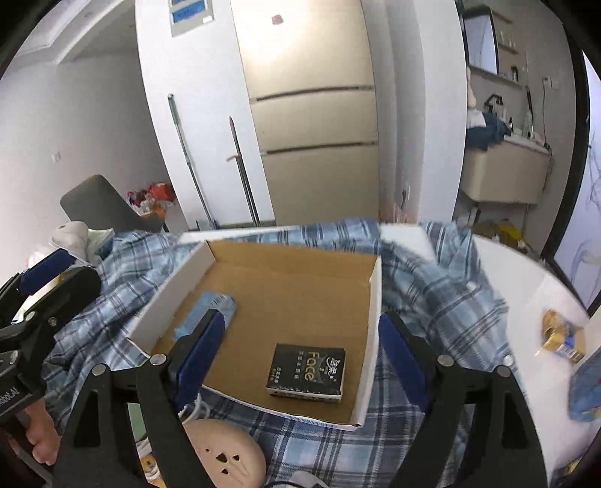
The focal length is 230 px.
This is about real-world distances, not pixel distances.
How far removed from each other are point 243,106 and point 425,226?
138.3 centimetres

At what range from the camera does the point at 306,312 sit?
253mm

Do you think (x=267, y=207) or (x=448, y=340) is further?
(x=267, y=207)

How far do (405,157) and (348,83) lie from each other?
668 millimetres

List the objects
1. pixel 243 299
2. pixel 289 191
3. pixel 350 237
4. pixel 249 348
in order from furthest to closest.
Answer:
pixel 289 191, pixel 350 237, pixel 243 299, pixel 249 348

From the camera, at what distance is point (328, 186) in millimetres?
1030

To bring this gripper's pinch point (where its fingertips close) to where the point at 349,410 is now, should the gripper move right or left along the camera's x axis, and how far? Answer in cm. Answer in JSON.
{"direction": "right", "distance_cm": 4.2}

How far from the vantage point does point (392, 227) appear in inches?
14.45

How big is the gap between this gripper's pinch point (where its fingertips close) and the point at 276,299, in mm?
148

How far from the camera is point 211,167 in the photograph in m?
1.53

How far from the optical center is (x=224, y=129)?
1.35m

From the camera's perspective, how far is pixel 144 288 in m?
0.31

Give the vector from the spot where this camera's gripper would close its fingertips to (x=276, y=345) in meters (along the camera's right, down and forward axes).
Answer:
(-0.023, 0.053, 0.075)

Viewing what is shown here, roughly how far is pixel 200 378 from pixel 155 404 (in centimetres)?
2.9

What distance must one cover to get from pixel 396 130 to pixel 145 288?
1554 millimetres

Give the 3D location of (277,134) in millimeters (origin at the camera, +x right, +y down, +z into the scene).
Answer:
(-97, -497, 900)

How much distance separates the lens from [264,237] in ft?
1.23

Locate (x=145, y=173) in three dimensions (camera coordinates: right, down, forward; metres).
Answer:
(-2.119, -1.068, 2.534)

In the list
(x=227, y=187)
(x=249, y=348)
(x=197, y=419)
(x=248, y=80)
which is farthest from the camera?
(x=227, y=187)

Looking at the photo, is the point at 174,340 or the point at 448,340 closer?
the point at 448,340

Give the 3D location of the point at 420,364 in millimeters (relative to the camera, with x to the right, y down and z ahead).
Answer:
(43, 40, 67)

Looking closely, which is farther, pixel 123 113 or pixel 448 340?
pixel 123 113

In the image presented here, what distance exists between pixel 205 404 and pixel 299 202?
1002 millimetres

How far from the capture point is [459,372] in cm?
5.8

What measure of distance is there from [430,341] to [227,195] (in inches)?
67.38

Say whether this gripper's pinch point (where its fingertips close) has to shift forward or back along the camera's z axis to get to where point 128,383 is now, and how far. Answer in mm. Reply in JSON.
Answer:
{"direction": "back", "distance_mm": 74}

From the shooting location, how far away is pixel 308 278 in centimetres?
29.3
